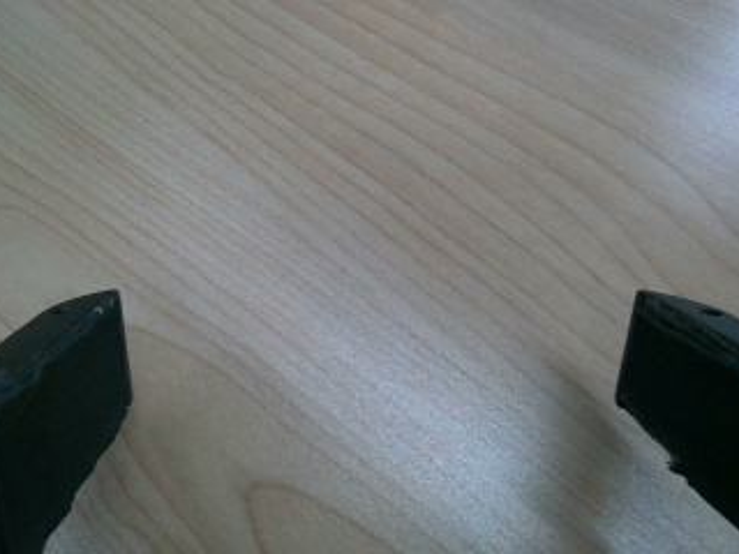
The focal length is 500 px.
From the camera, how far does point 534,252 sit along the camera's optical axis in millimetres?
125

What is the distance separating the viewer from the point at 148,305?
0.364 ft

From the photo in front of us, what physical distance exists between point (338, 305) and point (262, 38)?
97 millimetres

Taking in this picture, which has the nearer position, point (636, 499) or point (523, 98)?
point (636, 499)

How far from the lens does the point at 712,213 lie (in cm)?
13.4

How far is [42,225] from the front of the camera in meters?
0.119

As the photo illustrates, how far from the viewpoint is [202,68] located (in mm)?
149

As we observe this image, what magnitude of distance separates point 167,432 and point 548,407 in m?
0.078

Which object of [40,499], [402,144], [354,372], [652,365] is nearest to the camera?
[40,499]

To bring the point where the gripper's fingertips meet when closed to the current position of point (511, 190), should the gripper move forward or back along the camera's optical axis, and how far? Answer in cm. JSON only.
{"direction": "forward", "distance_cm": 2.1}

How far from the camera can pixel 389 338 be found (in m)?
0.112

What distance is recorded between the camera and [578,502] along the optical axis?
0.098 m

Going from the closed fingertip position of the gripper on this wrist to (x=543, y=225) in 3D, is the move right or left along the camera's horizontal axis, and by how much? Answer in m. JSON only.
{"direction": "right", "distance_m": 0.044}

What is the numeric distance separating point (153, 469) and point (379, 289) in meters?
0.061

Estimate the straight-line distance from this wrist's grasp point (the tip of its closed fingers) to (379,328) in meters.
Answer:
0.004

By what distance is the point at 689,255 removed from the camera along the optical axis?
127 mm

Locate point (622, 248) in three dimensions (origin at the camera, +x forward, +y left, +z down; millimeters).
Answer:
(127, -61, -7)

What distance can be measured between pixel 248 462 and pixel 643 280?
0.098m

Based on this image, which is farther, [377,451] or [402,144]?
[402,144]

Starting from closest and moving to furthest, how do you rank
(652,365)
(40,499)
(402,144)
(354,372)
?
(40,499) < (652,365) < (354,372) < (402,144)

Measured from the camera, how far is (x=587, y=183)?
0.136 meters

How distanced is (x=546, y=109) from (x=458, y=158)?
3.3 cm

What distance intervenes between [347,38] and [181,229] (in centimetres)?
8.5

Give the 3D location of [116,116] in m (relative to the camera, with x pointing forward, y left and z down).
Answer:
(0.138, 0.073, -0.046)

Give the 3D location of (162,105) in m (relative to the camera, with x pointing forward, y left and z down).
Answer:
(0.141, 0.060, -0.050)

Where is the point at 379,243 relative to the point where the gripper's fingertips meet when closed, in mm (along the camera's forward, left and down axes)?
(10, -3, -17)

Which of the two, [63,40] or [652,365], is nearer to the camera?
[652,365]
